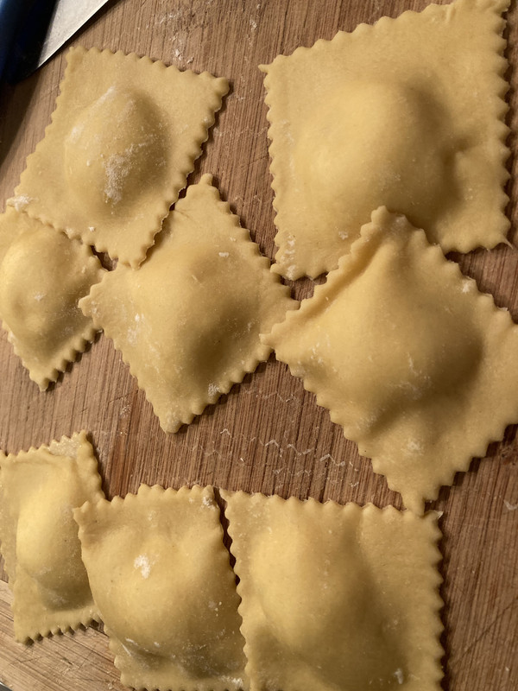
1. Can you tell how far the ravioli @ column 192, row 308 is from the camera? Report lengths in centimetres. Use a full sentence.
The depth of the ravioli @ column 192, row 308 is 26.7 centimetres.
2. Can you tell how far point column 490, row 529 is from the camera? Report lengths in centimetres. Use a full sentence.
The depth of point column 490, row 529 is 24.2 centimetres.
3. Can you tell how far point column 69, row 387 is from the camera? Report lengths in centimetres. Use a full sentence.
The depth of point column 69, row 387 is 30.5 centimetres.
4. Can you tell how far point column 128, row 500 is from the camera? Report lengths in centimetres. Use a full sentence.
The depth of point column 128, row 500 is 28.5 centimetres.
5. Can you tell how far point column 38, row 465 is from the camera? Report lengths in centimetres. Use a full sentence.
The depth of point column 38, row 465 is 30.7 centimetres.
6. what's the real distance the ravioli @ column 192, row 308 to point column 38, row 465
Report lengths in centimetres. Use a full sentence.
Measured point to point, the ravioli @ column 192, row 308 and point column 38, row 465 are 8.2 centimetres apart.
